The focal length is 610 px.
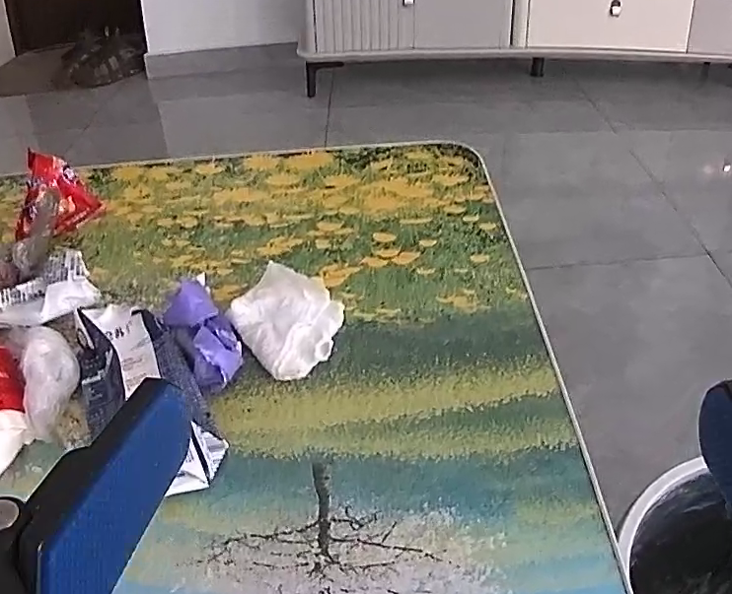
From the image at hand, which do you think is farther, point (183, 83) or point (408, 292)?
point (183, 83)

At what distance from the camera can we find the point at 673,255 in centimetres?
110.8

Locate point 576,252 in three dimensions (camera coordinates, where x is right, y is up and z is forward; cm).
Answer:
(41.0, 8.2, 113.8)

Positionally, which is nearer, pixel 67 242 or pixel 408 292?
pixel 408 292

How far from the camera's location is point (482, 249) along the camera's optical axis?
408mm

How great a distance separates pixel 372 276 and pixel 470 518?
183mm

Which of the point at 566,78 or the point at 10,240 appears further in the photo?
the point at 566,78

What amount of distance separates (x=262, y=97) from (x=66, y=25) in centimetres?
139.9

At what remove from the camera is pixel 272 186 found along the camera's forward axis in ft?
1.61

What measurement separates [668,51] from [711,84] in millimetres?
298

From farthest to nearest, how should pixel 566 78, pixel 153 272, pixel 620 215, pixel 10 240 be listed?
1. pixel 566 78
2. pixel 620 215
3. pixel 10 240
4. pixel 153 272

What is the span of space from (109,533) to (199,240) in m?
0.38

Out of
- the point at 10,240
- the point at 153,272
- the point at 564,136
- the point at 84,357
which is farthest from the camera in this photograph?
the point at 564,136

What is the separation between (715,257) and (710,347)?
274 millimetres

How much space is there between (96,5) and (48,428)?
2.65 m

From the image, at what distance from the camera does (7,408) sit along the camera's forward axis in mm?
285

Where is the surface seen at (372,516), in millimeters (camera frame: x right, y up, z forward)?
(1, -101, 266)

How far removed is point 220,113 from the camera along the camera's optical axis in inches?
67.11

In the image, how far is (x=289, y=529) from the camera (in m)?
0.26

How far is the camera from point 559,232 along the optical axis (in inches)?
46.90

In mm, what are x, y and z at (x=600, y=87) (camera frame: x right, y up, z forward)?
(747, 667, 1762)

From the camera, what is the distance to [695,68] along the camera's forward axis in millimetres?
1896

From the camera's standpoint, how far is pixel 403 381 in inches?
12.86
